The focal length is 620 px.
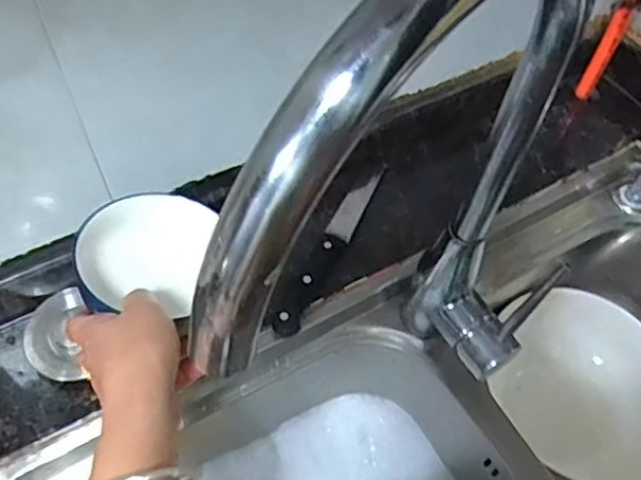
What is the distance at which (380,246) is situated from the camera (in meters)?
0.60

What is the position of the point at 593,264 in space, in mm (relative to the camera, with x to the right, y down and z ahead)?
(313, 28, 715)

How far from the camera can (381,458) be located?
625 millimetres

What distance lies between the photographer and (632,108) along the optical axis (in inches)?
28.97

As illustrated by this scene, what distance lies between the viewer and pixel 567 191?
26.08 inches

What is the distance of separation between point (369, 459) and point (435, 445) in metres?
0.07

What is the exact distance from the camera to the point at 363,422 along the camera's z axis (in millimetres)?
640

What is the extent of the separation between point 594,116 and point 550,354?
11.15 inches

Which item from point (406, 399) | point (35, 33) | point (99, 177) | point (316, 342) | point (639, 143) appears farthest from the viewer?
point (639, 143)

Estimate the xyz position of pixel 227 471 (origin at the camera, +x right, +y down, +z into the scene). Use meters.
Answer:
(-0.088, 0.221, 0.597)

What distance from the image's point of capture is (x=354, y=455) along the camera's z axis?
62.4 centimetres

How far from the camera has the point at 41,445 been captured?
480 millimetres

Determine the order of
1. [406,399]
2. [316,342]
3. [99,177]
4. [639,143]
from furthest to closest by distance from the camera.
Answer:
1. [639,143]
2. [406,399]
3. [316,342]
4. [99,177]

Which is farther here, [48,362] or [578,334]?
[578,334]

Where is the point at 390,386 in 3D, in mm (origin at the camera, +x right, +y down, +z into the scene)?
(71, 149, 633)

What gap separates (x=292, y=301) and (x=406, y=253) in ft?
0.42

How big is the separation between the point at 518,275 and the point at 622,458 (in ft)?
0.75

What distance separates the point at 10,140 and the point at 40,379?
0.648 ft

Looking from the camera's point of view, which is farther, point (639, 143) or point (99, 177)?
point (639, 143)

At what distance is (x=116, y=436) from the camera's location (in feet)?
0.99

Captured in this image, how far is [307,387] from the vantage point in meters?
0.65

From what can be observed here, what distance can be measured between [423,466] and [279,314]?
0.753 ft

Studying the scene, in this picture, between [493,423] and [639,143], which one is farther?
[639,143]
